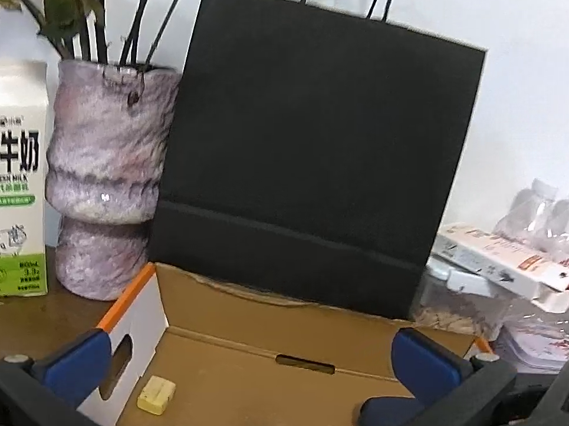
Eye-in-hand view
Comparing how far the small beige eraser block located at [157, 393] and the cardboard box located at [269, 372] are from the camera, the farther is the cardboard box.
The segment joining the black paper bag located at [318, 135] and the milk carton located at [10, 106] has a length of 27.5 centimetres.
The black paper bag located at [318, 135] is roughly 25.0 centimetres across.
